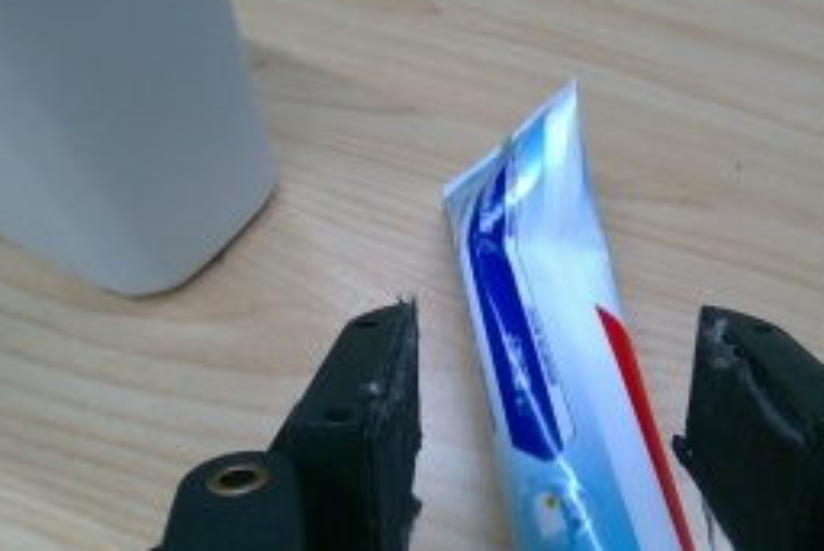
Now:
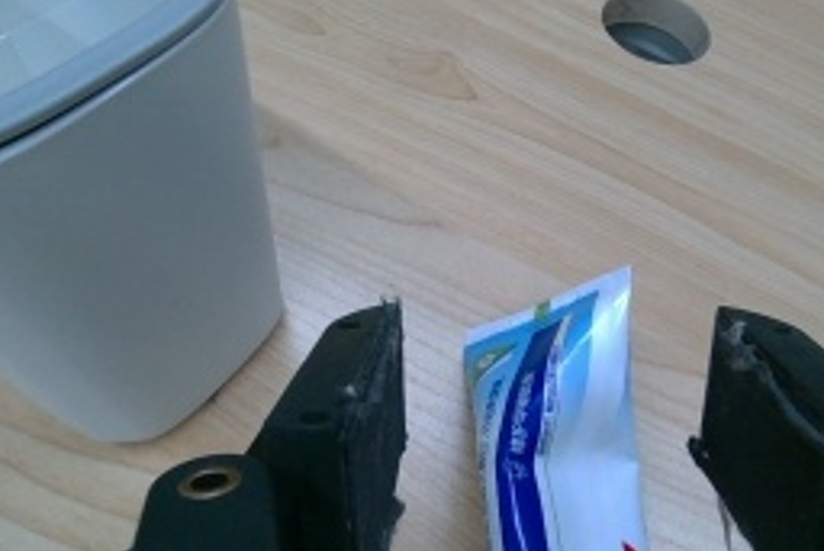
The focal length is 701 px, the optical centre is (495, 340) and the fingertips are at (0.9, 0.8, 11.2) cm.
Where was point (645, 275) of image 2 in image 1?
[608, 130]
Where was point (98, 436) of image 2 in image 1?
[119, 287]
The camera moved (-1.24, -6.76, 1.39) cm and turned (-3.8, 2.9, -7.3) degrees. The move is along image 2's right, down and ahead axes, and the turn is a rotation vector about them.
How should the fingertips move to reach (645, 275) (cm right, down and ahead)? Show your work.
In image 1: (608, 130)
Lens distortion: small
Without the rotation = (608, 130) rotated by (3.8, -2.9, 7.3) degrees = (603, 94)
Shift in y = 94 − 275 = -181 px
Pixels from centre = 94 − 340 = -246 px
Depth = (focal length × move down − pixels from centre × move ahead) ÷ shift = (701 × (-6.76) − (-246) × 1.39) ÷ (-181) = (-4738.76 − (-341.94)) ÷ (-181) = -4396.82 ÷ (-181) = 24.3 cm
Right of the camera = (x − centre x) × depth ÷ focal length = (645 − 495) × 24.3 ÷ 701 = 5.2 cm
Down from the camera = (y − centre y) × depth ÷ focal length = (275 − 340) × 24.3 ÷ 701 = -2.3 cm
Offset = (right, down, depth) − fingertips = (5.2, -2.3, 24.3) − (0.9, 0.8, 11.2) = (4.3, -3.1, 13.1) cm
Between the fingers? no
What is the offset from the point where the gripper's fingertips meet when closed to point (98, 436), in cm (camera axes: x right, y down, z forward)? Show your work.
In image 1: (119, 287)
Lens distortion: small
Without the rotation = (119, 287) rotated by (3.8, -2.9, 7.3) degrees = (81, 186)
Shift in y = 186 − 436 = -250 px
Pixels from centre = 186 − 340 = -154 px
Depth = (focal length × move down − pixels from centre × move ahead) ÷ shift = (701 × (-6.76) − (-154) × 1.39) ÷ (-250) = (-4738.76 − (-214.06)) ÷ (-250) = -4524.7 ÷ (-250) = 18.1 cm
Right of the camera ≈ -10.4 cm
Down from the camera ≈ 2.5 cm
Offset = (right, down, depth) − fingertips = (-10.4, 2.5, 18.1) − (0.9, 0.8, 11.2) = (-11.3, 1.7, 6.9) cm
Between the fingers? no
